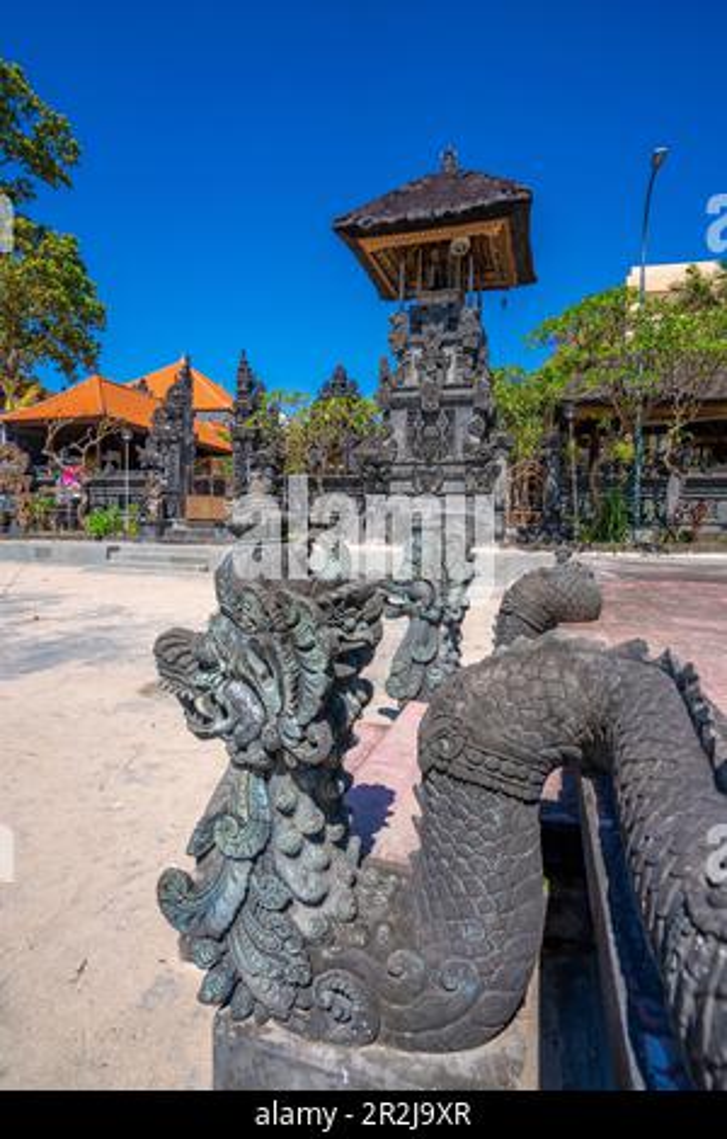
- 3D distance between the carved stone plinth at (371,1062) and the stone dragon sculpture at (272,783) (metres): 0.7
